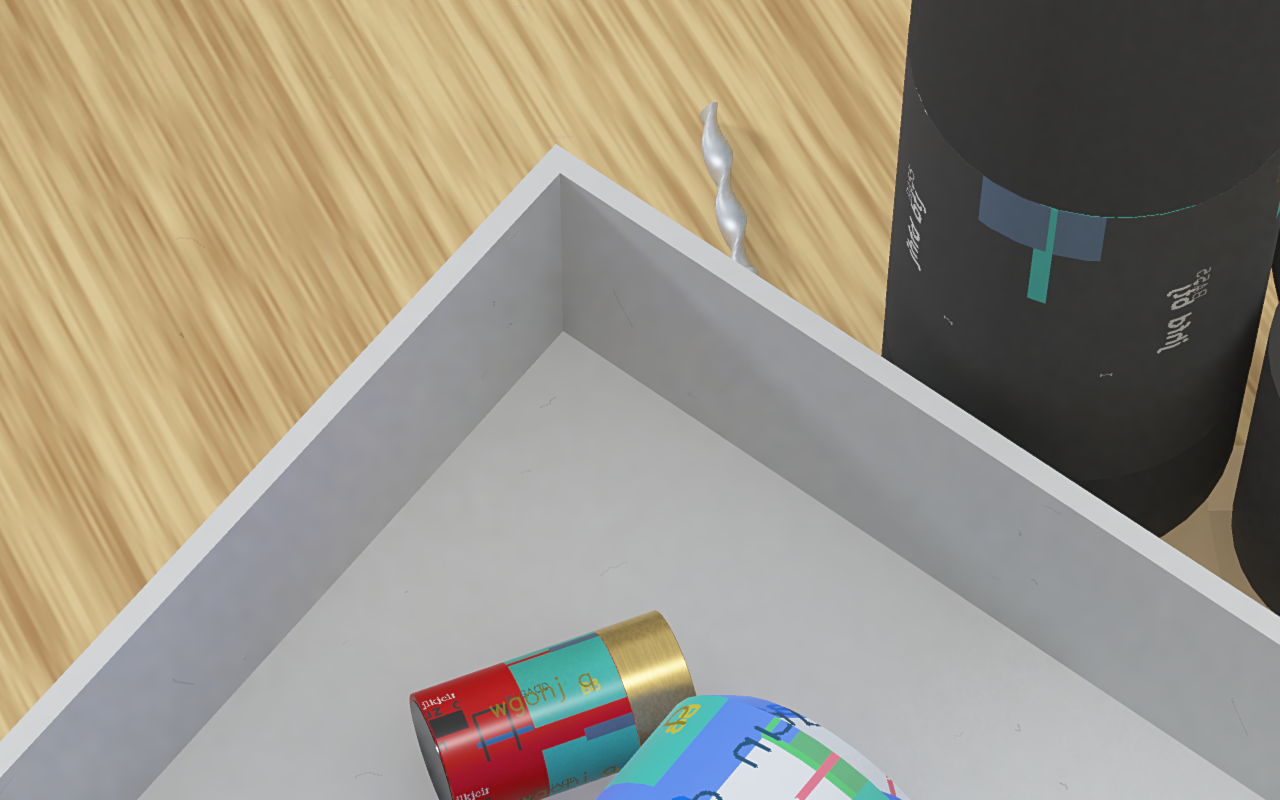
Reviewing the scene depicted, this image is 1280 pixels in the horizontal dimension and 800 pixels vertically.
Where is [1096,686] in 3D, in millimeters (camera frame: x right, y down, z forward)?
(108, 68, 1212)

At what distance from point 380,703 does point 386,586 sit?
0.031 m

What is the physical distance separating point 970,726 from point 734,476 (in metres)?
0.087

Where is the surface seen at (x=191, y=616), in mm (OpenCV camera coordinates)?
(-101, 49, 1161)

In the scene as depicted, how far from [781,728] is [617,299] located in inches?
5.98

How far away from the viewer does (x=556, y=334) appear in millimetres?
1259

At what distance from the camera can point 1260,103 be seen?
1.077m

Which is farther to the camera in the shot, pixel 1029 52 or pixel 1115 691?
pixel 1115 691

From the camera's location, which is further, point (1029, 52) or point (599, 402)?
point (599, 402)

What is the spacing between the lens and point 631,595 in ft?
4.017

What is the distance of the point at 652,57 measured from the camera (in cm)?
130.5

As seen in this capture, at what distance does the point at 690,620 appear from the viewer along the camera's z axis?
1.221 meters

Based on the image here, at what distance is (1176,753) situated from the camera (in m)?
1.204

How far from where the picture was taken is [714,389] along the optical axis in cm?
123.0

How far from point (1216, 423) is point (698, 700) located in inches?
6.03

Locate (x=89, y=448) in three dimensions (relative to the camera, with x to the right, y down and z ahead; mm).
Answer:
(-134, 12, 1248)

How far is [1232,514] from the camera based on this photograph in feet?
4.056

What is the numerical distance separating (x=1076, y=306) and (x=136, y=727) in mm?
235

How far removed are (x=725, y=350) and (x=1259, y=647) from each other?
151 millimetres

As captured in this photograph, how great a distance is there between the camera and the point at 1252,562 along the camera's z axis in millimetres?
1221
